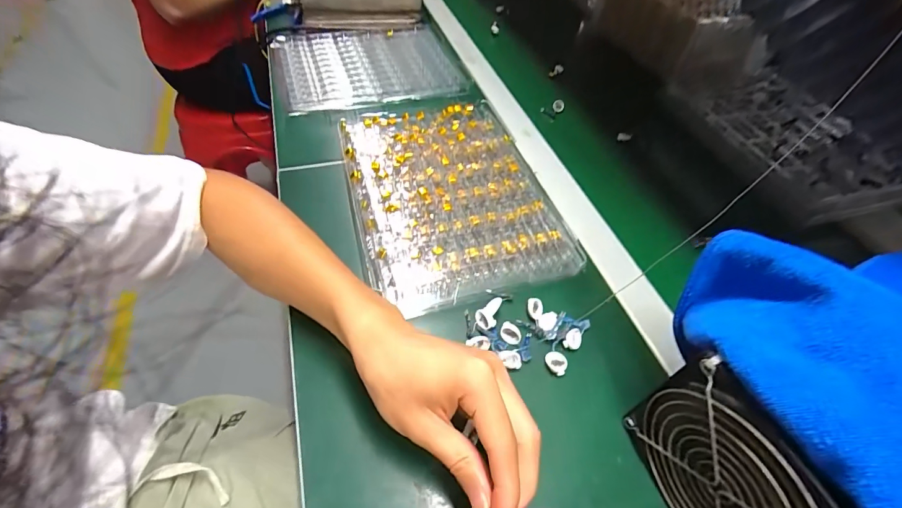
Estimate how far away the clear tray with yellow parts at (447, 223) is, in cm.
43.7
